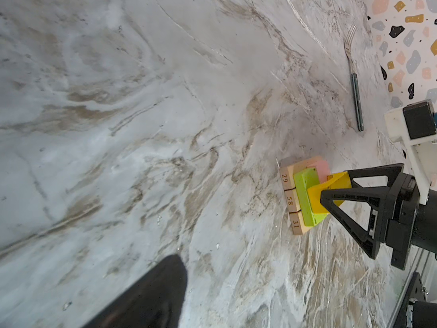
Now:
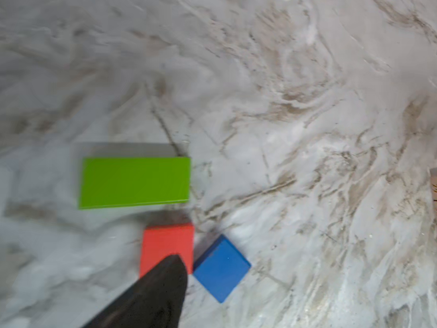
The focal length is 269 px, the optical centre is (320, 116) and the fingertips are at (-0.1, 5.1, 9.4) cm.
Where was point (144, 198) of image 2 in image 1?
out of view
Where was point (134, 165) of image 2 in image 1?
out of view
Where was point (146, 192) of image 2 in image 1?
out of view
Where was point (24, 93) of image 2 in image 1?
out of view
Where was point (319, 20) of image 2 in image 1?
out of view
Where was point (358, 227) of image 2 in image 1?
[201, 241]
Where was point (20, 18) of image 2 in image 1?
out of view
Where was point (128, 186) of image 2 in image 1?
out of view
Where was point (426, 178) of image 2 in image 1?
[276, 170]
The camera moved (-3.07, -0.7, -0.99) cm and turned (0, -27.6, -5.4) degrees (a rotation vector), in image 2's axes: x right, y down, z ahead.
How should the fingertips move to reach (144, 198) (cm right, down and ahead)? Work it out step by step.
Same point in image 1: out of view, so can't triangulate
Depth by eye ≈ 17.7 cm
Right of the camera ≈ -11.6 cm
Down from the camera ≈ 5.0 cm
Offset = (right, down, depth) - fingertips = (-11.6, 5.0, 17.7) - (-0.1, 5.1, 9.4) = (-11.5, -0.1, 8.3) cm
Between the fingers? no
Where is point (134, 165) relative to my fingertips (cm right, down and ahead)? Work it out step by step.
Same point in image 1: out of view, so can't triangulate
Depth by eye ≈ 17.7 cm
Right of the camera ≈ -12.2 cm
Down from the camera ≈ 3.0 cm
Offset = (right, down, depth) - fingertips = (-12.2, 3.0, 17.7) - (-0.1, 5.1, 9.4) = (-12.1, -2.1, 8.3) cm
Between the fingers? no
